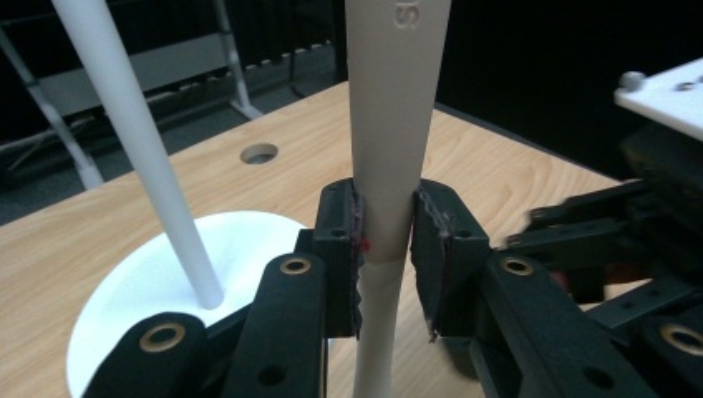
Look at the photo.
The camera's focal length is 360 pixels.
**How much farther away does the spot at pixel (x=63, y=226) sit than the spot at pixel (x=408, y=231)?
(A) 52.8 inches
(B) 24.2 inches
(C) 11.1 inches
(D) 5.1 inches**
(C) 11.1 inches

**Which one is deeper in the image, the spot at pixel (x=261, y=62) or the pale spatula near (x=395, y=125)?
(A) the pale spatula near (x=395, y=125)
(B) the spot at pixel (x=261, y=62)**
(B) the spot at pixel (x=261, y=62)

**From the camera, how far is the spot at pixel (x=140, y=52)?
(A) 56.2 inches
(B) 112.8 inches**
(A) 56.2 inches

**For this image, determine the depth of the spot at pixel (x=25, y=108).
(A) 64.2 inches
(B) 306.9 inches
(C) 29.4 inches
(D) 140.4 inches**
(A) 64.2 inches

**depth of the spot at pixel (x=494, y=349)
(A) 4.3 inches
(B) 2.0 inches
(C) 2.9 inches**
(C) 2.9 inches

**From the camera, how far is the spot at pixel (x=37, y=135)?
(A) 18.2 inches
(B) 28.1 inches
(C) 66.8 inches
(D) 43.3 inches**
(C) 66.8 inches

**Report the point-to-point distance between the pale spatula near (x=395, y=125) and the spot at pixel (x=140, y=52).
(A) 27.2 inches
(B) 66.7 inches
(C) 42.6 inches
(D) 17.4 inches**
(B) 66.7 inches

